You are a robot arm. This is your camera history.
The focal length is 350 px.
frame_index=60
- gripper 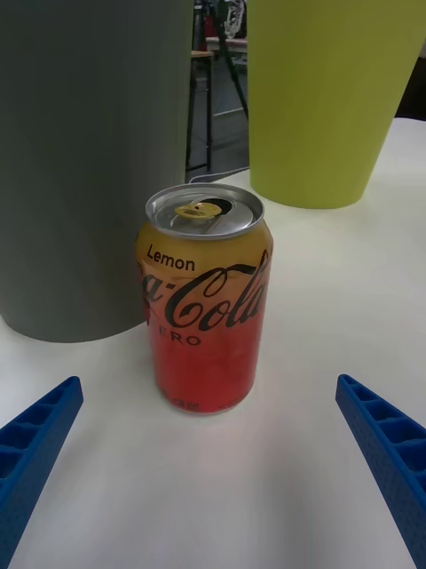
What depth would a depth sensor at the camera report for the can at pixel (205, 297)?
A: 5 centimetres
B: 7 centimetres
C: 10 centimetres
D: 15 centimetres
D
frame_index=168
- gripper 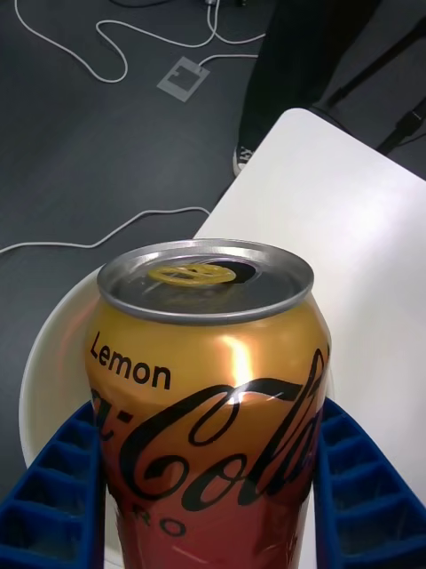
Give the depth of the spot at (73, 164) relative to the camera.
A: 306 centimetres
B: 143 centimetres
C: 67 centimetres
B
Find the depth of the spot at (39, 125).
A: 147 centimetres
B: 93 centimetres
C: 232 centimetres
A
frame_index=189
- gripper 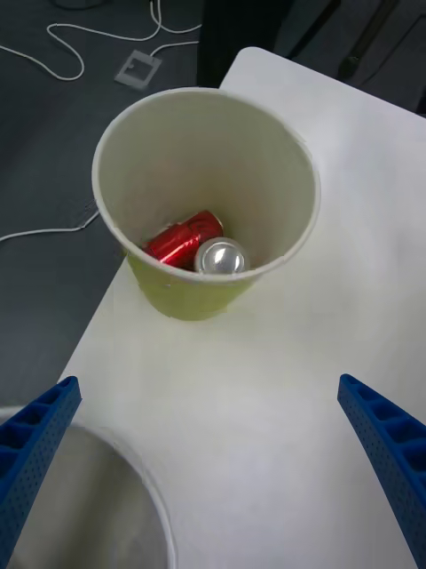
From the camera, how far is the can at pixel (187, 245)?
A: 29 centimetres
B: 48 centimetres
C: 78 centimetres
B
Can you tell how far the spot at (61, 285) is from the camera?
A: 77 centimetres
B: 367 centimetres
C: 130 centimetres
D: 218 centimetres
C
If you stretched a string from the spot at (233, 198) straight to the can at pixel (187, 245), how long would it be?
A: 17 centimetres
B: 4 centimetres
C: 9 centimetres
C
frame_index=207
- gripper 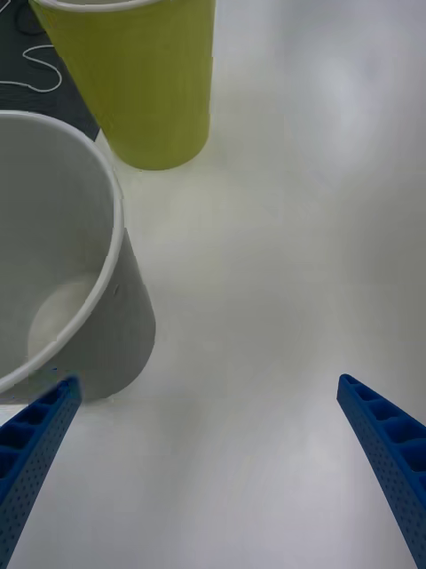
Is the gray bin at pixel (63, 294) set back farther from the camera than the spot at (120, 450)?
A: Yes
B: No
A
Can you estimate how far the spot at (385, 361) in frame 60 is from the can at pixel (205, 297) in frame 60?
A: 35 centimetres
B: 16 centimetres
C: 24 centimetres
B
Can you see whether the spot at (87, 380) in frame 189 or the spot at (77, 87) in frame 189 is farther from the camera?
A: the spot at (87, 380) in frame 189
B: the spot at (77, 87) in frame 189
B
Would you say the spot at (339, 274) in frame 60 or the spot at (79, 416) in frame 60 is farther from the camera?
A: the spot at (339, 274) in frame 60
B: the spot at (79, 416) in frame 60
A
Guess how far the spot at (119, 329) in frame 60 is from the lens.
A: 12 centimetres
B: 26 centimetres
B
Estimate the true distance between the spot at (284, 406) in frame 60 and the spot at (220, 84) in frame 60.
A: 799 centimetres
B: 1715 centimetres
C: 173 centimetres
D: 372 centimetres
D
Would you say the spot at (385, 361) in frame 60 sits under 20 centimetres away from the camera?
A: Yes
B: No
B
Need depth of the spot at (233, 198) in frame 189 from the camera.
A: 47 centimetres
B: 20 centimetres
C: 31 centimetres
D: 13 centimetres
A
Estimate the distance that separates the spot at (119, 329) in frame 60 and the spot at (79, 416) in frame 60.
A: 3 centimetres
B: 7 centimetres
B
